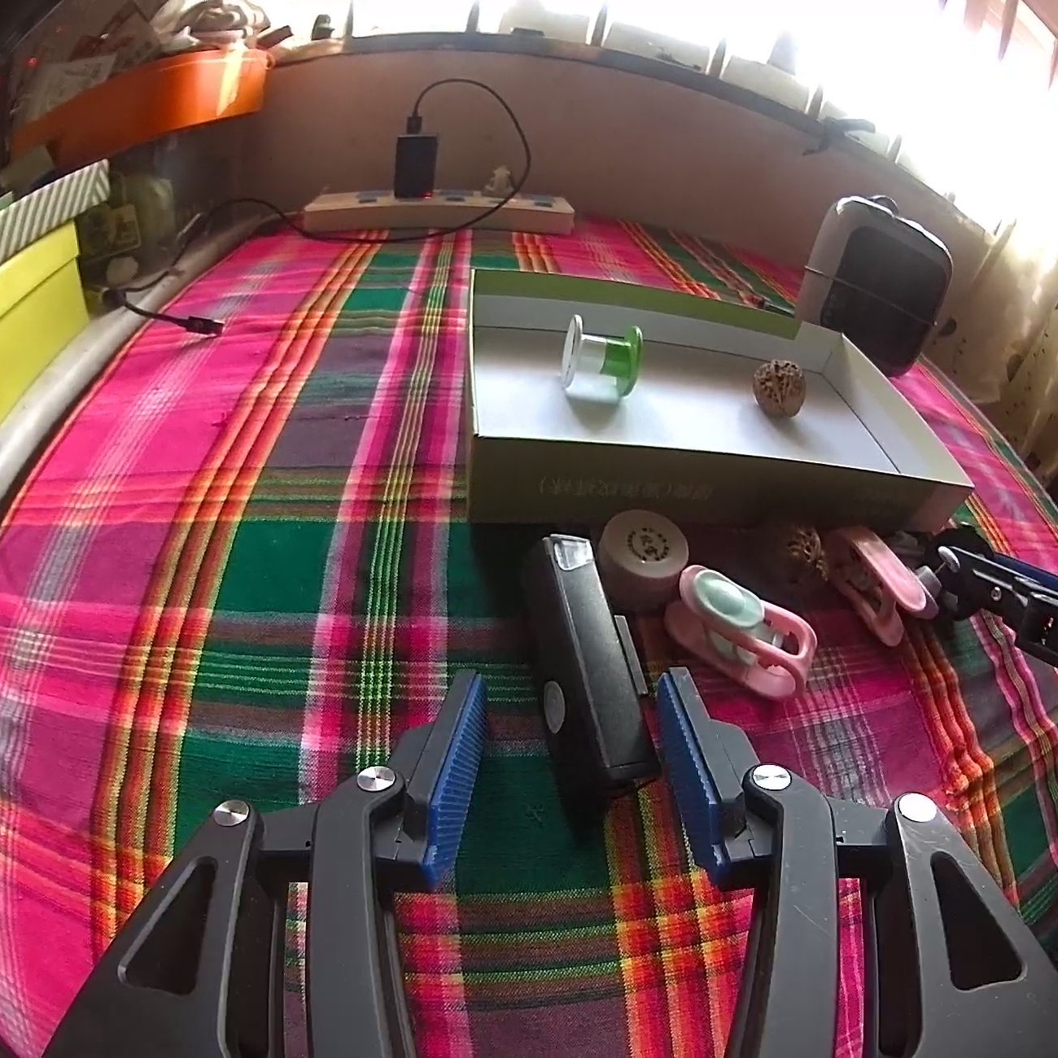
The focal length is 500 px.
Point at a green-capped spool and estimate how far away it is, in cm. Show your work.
Position in the image: (601, 358)
Edges: (563, 349), (640, 365)
Size in the image = √((640 − 563)² + (365 − 349)²) = 79 px
True size ≈ 3.4 cm
Distance from the camera = focal length × true size ÷ size in the image = 500 × 3.4 ÷ 79 = 21.5 cm
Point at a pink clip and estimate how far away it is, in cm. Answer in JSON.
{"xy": [743, 627], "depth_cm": 13.1}
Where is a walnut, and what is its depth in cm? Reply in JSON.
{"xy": [778, 390], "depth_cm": 23.1}
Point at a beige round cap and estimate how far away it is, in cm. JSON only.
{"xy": [644, 553], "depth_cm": 14.5}
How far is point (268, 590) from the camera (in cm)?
13.4
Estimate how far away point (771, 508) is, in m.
0.177
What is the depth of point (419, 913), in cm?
9.0
